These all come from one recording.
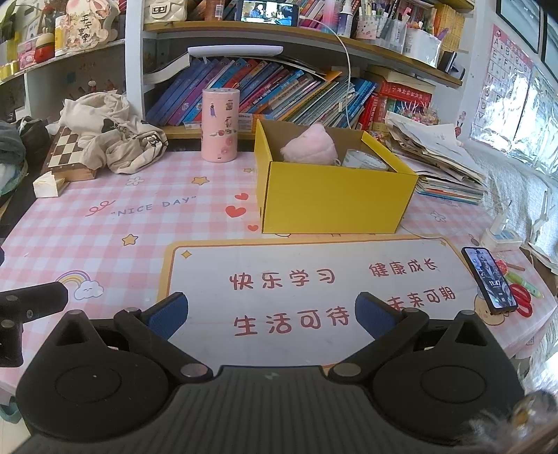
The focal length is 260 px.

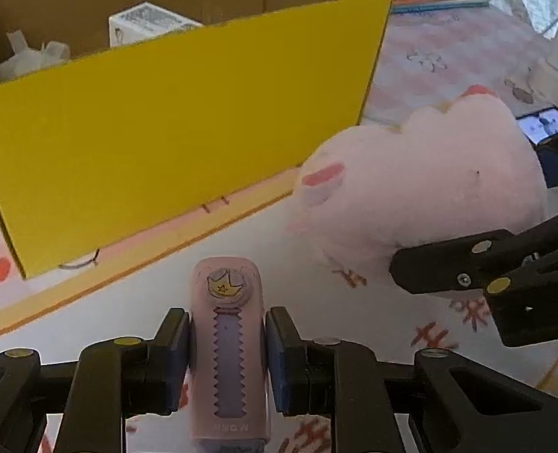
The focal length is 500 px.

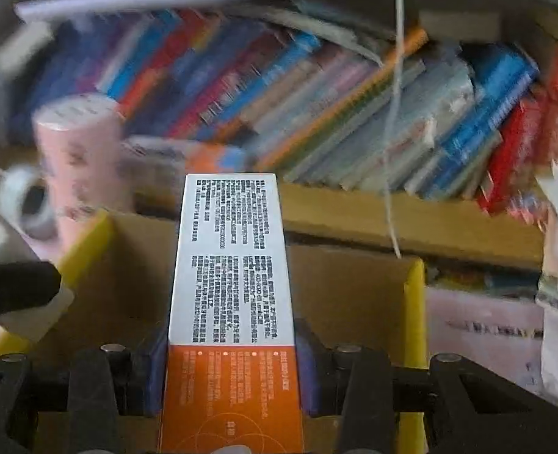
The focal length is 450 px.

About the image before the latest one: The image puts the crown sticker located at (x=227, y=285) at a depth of 16 centimetres.
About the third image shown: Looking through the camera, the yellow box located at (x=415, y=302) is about 29 centimetres away.
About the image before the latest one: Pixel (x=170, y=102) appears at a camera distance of 23 centimetres.
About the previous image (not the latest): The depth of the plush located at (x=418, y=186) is 18 centimetres.
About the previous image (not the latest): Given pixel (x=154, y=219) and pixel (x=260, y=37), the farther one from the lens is pixel (x=154, y=219).
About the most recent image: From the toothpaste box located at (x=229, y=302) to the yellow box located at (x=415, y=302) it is 19 centimetres.
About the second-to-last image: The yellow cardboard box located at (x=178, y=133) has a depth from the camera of 24 centimetres.
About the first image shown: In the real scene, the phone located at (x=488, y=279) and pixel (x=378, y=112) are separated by 61 centimetres, point to point.
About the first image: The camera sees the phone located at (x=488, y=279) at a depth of 35 centimetres.
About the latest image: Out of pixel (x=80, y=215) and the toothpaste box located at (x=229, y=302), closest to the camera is the toothpaste box located at (x=229, y=302).
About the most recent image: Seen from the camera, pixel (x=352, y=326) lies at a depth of 35 centimetres.
